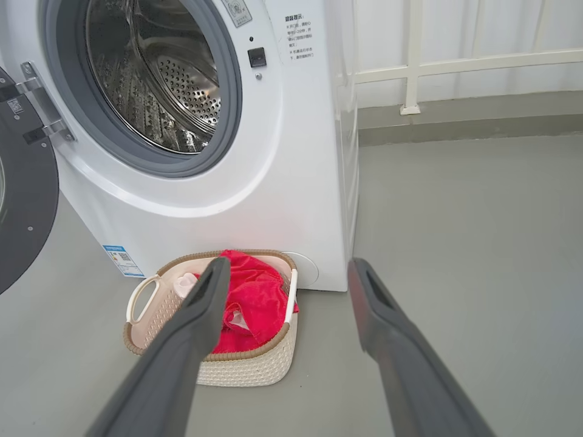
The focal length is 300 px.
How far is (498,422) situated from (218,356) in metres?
0.395

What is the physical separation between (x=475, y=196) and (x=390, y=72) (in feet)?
1.889

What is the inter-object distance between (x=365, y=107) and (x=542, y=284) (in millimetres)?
917

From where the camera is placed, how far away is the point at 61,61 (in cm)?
45.2

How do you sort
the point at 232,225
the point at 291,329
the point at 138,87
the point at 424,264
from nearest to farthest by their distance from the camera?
the point at 291,329 → the point at 232,225 → the point at 424,264 → the point at 138,87

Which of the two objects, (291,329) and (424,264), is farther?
(424,264)

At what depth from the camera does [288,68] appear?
37.3cm

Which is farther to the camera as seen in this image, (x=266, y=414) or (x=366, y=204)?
(x=366, y=204)

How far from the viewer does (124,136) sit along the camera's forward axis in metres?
0.560

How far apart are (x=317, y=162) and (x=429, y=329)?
1.169 feet

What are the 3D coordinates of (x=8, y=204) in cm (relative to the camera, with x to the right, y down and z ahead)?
(-46.6, -2.3, 45.8)

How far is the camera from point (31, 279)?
870 millimetres

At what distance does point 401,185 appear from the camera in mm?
895

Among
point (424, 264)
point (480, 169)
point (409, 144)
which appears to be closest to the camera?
point (424, 264)

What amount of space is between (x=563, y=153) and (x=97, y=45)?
1212 millimetres

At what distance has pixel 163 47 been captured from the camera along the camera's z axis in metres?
0.695

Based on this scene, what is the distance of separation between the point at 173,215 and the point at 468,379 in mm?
576

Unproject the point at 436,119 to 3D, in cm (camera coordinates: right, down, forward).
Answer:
(50.6, -34.3, 104.9)

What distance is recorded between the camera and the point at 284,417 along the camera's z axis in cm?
46.2

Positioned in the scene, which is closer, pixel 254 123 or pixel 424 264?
pixel 254 123

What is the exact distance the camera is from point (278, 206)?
0.511 meters

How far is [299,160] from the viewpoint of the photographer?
0.449 metres

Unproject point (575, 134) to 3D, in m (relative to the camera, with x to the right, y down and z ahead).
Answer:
(0.876, -0.259, 0.916)
